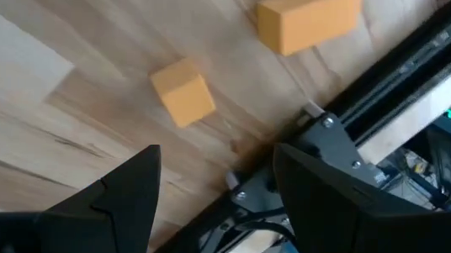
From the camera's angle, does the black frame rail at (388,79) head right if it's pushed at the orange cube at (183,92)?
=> no
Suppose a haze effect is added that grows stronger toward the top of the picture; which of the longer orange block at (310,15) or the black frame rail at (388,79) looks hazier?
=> the longer orange block
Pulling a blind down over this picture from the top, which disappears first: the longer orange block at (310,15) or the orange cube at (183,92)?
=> the longer orange block
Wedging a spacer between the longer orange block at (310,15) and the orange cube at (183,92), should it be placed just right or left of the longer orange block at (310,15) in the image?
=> left
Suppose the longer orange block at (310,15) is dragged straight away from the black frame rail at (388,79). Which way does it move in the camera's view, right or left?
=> left
